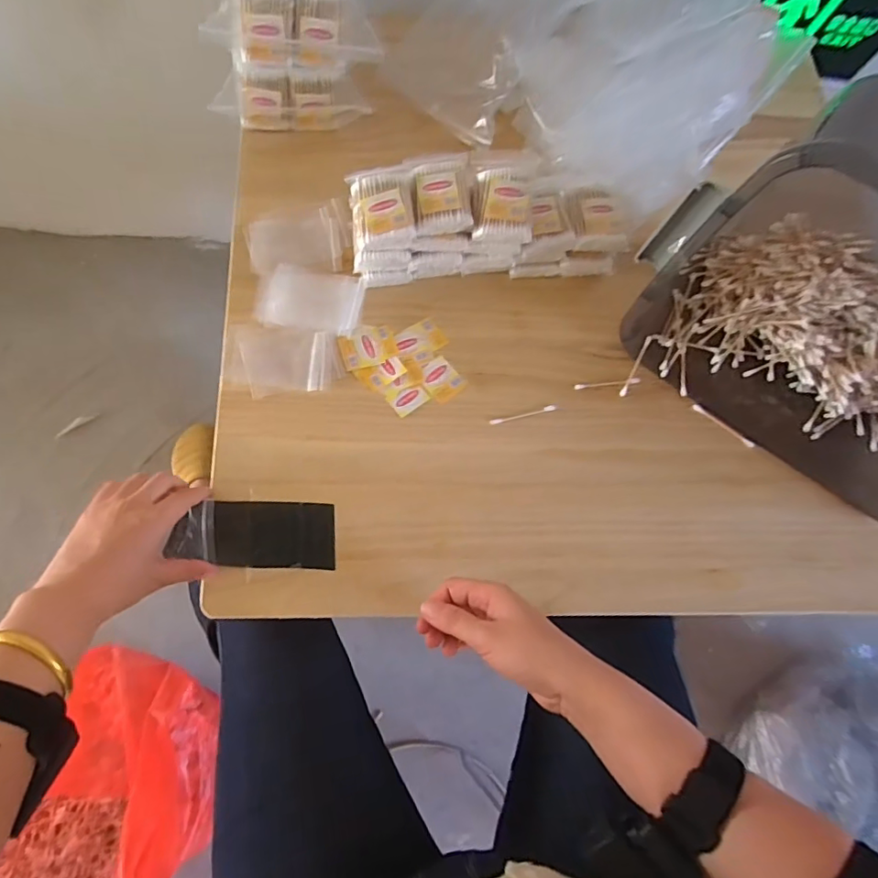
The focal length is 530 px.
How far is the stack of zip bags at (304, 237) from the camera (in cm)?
60.4
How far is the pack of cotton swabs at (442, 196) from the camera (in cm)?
53.9
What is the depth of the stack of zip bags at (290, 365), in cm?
55.5
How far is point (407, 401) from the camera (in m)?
0.553
